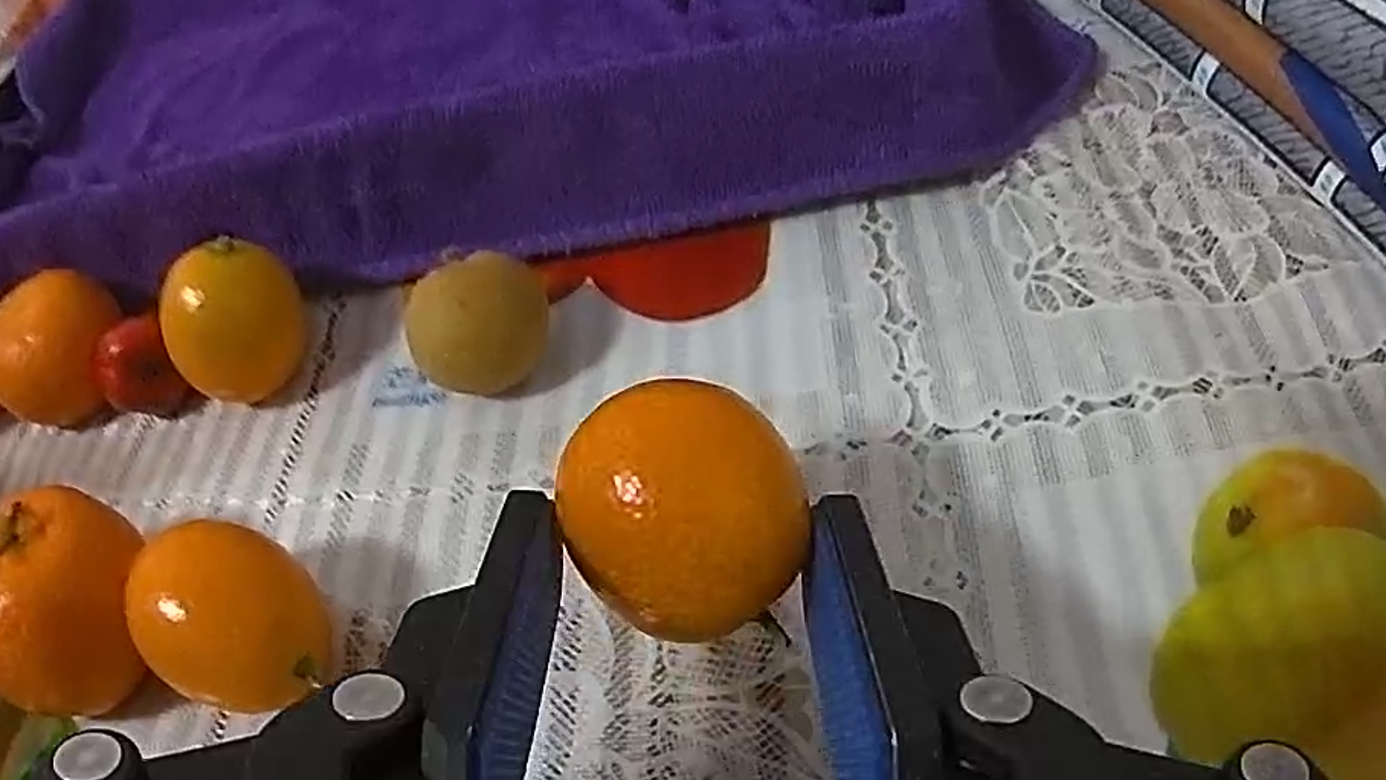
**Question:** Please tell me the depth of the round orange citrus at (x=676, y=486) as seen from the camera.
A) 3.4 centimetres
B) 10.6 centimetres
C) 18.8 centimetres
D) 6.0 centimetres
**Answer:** B) 10.6 centimetres

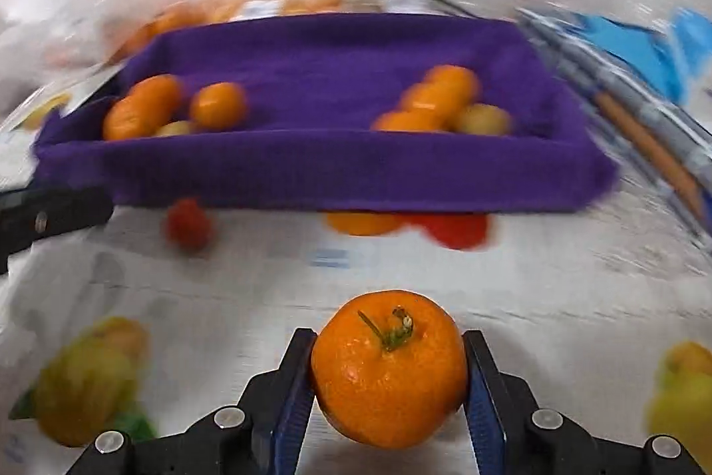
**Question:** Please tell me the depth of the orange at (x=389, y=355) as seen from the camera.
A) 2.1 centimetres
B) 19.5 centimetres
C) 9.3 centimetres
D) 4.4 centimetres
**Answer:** C) 9.3 centimetres

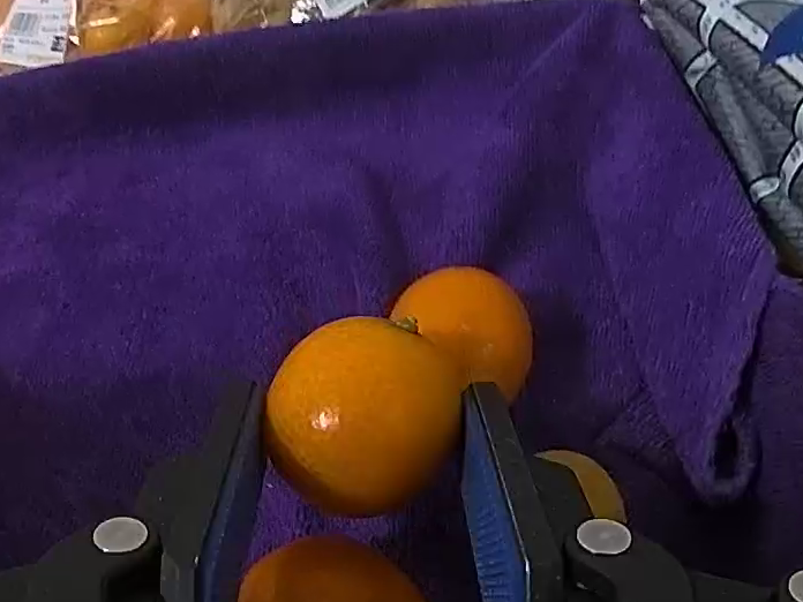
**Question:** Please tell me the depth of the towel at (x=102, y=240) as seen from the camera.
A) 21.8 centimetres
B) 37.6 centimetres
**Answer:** A) 21.8 centimetres

